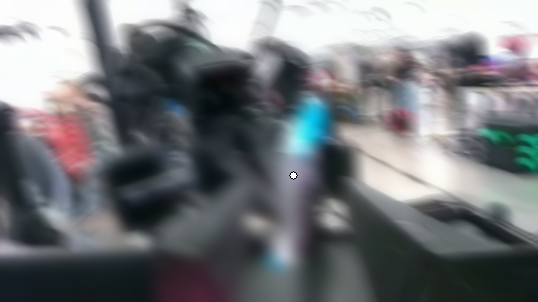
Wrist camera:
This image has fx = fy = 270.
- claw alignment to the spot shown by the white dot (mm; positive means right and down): (0, -6)
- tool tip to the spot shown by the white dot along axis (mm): 5
